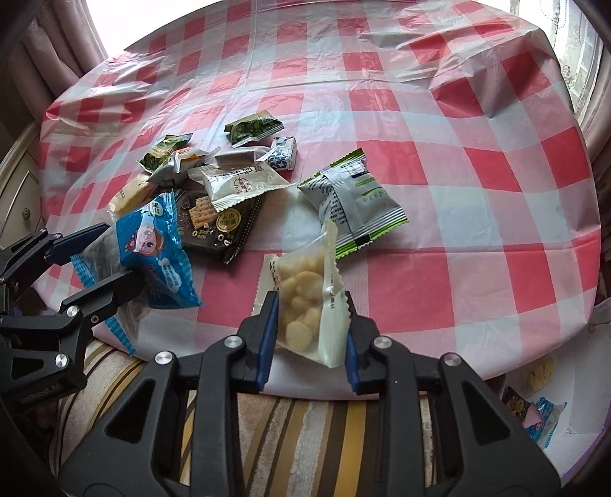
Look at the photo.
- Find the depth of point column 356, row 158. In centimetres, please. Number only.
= 17.0
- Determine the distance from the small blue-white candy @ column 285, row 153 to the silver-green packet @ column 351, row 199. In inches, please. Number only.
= 3.2
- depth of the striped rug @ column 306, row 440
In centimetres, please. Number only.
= 8.4
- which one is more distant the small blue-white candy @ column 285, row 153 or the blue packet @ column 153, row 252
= small blue-white candy
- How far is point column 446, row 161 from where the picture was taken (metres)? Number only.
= 0.181
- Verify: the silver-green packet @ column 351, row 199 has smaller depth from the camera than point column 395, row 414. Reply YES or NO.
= NO
